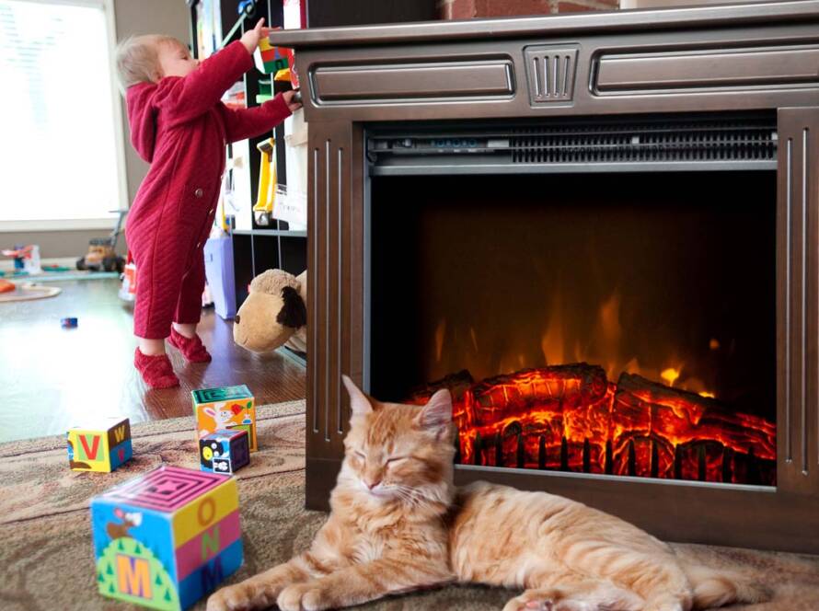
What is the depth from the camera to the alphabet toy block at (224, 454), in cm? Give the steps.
Edge pixels: (199, 451), (250, 451)
True size parallel to the image plane ≈ 10.8 cm
Apparent size = 250 − 199 = 51 px
Focal length ≈ 710 px
Distance from the camera = focal length × true size / apparent size = 710 × 10.8 / 51 = 150.4 cm
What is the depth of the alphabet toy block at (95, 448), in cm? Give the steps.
Edge pixels: (67, 445), (132, 445)
True size parallel to the image plane ≈ 14.0 cm
Apparent size = 132 − 67 = 65 px
Distance from the camera = focal length × true size / apparent size = 710 × 14.0 / 65 = 152.9 cm
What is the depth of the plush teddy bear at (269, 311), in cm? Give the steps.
Edge pixels: (269, 269), (269, 352)
True size parallel to the image plane ≈ 27.5 cm
Apparent size = 352 − 269 = 83 px
Distance from the camera = focal length × true size / apparent size = 710 × 27.5 / 83 = 235.2 cm
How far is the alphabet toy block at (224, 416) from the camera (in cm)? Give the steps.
Edge pixels: (250, 390), (251, 450)
True size parallel to the image plane ≈ 13.7 cm
Apparent size = √((251 − 250)² + (450 − 390)²) = 60 px
Distance from the camera = focal length × true size / apparent size = 710 × 13.7 / 60 = 162.1 cm
